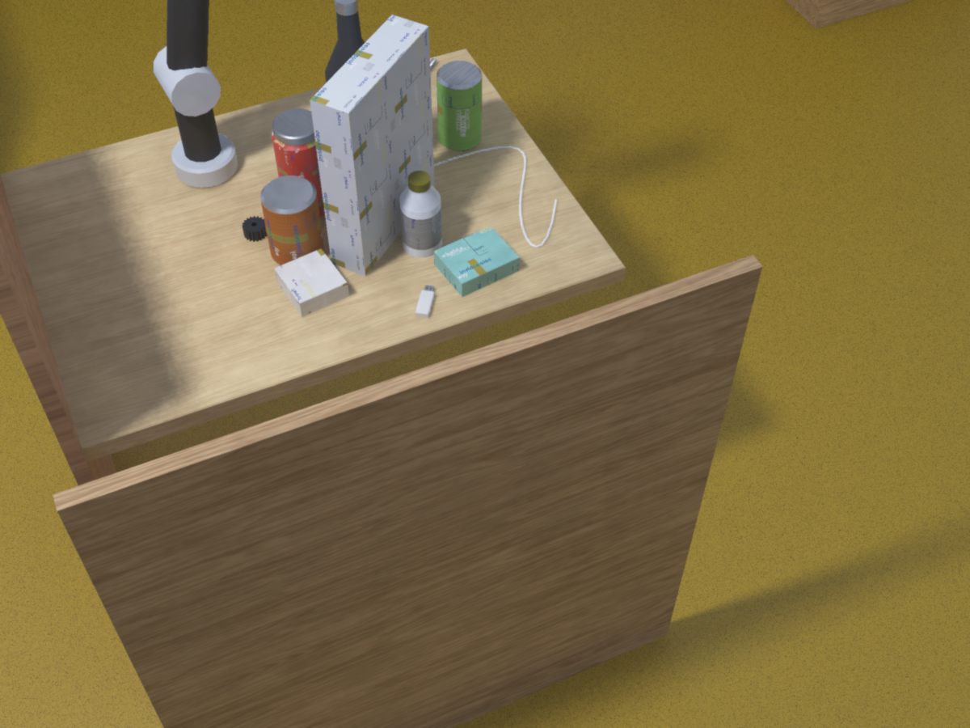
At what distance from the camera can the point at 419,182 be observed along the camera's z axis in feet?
5.249

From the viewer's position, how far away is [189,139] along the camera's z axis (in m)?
1.722

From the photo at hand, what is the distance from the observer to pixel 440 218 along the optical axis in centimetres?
165.6

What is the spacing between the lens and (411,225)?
1.638 meters

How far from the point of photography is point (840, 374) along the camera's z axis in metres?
2.390

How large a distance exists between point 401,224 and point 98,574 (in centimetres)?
65.2

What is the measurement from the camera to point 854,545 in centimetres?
214.1

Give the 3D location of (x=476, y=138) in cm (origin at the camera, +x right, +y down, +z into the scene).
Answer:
(-1.3, -33.7, 181.4)

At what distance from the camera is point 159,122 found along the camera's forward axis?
2.869 m

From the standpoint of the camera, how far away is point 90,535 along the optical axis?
1189mm

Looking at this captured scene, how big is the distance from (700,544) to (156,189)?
1098mm

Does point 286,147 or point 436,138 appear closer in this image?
point 286,147

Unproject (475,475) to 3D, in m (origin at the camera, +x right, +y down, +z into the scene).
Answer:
(-0.011, 0.129, 1.410)

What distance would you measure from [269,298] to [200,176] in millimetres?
247

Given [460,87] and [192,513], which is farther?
[460,87]

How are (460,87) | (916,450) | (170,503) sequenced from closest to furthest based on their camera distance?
(170,503), (460,87), (916,450)

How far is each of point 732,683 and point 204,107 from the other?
1.216 meters
